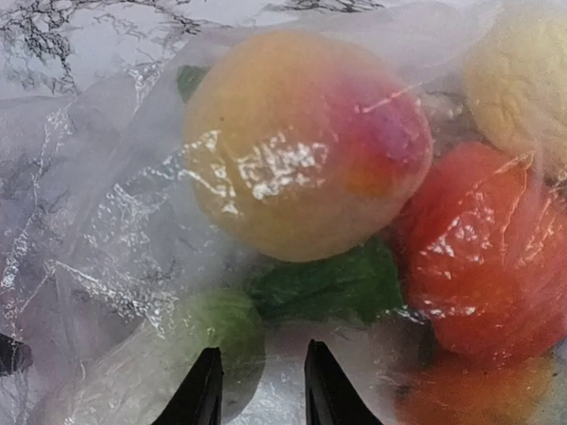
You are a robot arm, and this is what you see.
Operator: Asked to hand over the right-hand one of the two as seen in the picture, which would you give, the orange-yellow fruit at pixel (308, 144) or the orange toy fruit at pixel (496, 292)?
Robot: The orange toy fruit
Operator: Which is nearer the right edge of the frame, the orange-yellow fruit at pixel (308, 144) or the orange toy fruit at pixel (496, 292)?
Robot: The orange toy fruit
